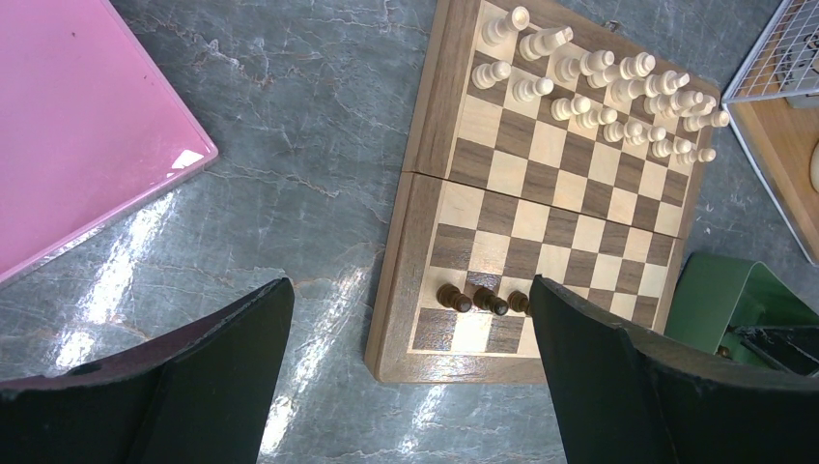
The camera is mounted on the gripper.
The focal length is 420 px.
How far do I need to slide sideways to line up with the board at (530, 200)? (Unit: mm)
88 mm to the right.

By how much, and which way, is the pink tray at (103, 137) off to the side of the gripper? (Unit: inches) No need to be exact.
6 in to the left.

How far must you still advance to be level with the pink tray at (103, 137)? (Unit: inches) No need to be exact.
4 in.

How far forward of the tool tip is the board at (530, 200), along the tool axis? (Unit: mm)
136 mm.

